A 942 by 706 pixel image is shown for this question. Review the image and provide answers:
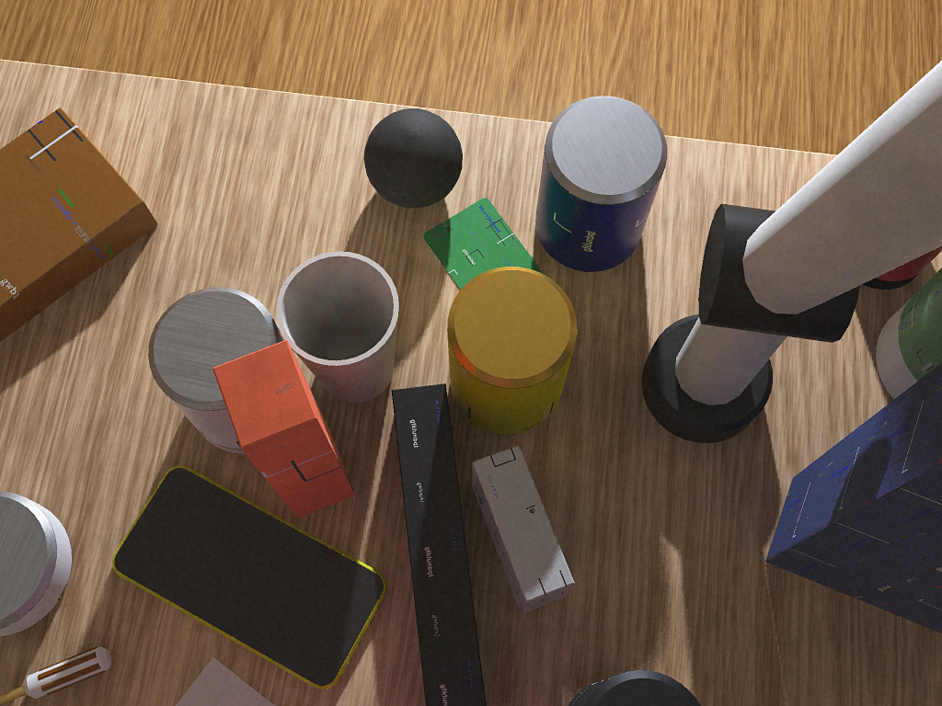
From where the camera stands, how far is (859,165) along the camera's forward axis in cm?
33.9

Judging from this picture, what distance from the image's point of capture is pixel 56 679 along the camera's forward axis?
2.108 ft

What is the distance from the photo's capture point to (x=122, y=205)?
2.365 ft

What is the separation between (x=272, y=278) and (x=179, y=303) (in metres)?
0.130

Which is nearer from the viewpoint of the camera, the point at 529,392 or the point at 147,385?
the point at 529,392

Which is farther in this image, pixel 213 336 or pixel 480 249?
pixel 480 249

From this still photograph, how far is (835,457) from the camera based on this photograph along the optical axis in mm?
602

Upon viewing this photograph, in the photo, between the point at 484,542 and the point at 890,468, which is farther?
the point at 484,542

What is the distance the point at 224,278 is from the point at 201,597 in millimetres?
216

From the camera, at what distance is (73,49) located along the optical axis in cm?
163.3

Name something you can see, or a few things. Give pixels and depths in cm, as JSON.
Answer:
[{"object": "box", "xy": [283, 428], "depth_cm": 51.9}, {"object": "can", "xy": [598, 182], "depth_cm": 64.3}]

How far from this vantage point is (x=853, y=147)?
1.159ft

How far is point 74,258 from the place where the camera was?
715mm

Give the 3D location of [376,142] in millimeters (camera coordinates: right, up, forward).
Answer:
(-62, 138, 711)

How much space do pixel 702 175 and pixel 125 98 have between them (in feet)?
1.376

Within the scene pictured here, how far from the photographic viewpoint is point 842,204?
1.184 feet

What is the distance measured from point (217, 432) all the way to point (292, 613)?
0.120 metres

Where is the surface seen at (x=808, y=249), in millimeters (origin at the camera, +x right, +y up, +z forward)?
(128, 39, 411)
